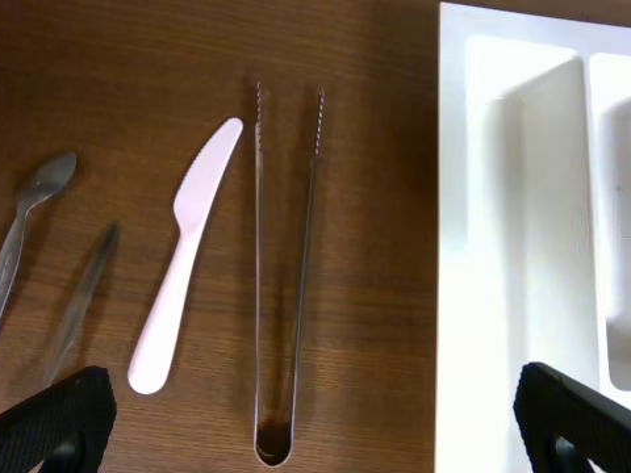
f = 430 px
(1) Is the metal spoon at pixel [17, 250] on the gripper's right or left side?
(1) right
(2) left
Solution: (2) left
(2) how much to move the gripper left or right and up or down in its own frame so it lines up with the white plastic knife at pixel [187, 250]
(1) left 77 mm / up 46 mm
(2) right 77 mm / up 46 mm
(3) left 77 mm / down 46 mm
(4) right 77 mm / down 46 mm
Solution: (3) left 77 mm / down 46 mm
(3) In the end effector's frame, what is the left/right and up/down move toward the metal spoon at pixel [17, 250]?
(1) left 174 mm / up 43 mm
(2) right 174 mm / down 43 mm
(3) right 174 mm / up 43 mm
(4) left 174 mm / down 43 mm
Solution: (4) left 174 mm / down 43 mm
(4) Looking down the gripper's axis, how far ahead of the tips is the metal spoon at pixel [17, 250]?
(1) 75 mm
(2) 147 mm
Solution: (2) 147 mm
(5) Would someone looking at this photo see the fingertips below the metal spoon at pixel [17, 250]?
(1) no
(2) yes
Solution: (2) yes
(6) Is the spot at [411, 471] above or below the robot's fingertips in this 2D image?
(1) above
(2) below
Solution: (2) below
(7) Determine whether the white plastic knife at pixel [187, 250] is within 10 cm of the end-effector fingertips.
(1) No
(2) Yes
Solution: (1) No
